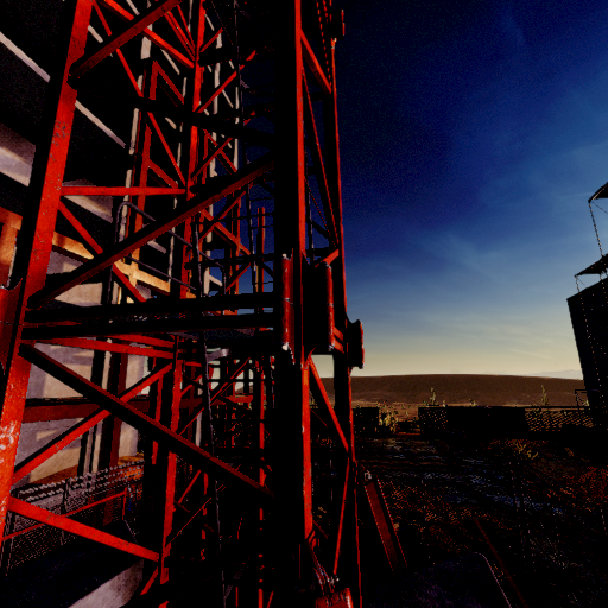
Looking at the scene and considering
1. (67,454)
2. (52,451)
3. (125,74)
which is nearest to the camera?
(52,451)

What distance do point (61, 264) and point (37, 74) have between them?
28.2 ft

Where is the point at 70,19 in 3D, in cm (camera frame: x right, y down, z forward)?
(-240, -292, 363)

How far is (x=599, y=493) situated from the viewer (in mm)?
16491

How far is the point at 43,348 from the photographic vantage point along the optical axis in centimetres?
1721

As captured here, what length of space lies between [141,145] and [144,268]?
38.8ft

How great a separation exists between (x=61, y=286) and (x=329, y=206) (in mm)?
2875

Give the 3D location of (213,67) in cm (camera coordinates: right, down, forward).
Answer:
(-701, -1821, 2786)

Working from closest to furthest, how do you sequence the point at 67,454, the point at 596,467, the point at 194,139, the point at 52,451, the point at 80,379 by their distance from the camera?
the point at 80,379 → the point at 52,451 → the point at 194,139 → the point at 67,454 → the point at 596,467

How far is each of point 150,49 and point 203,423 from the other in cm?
2207

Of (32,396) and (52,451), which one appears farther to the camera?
(32,396)

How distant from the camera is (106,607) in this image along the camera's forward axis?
13.5 feet

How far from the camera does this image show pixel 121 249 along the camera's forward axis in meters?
2.92

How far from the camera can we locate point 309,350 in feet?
7.98

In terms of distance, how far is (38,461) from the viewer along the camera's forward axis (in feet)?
10.3

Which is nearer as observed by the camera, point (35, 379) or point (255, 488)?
point (255, 488)

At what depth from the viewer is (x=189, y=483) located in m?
9.25

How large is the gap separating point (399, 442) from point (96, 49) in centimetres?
3321

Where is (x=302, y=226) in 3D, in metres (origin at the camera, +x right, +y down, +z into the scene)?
(-0.02, -0.55, 2.65)

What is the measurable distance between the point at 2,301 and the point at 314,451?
3.44 metres

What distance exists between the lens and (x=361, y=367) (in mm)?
4628

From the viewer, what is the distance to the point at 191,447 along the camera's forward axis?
2492 millimetres

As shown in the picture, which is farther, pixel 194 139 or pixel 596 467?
pixel 596 467
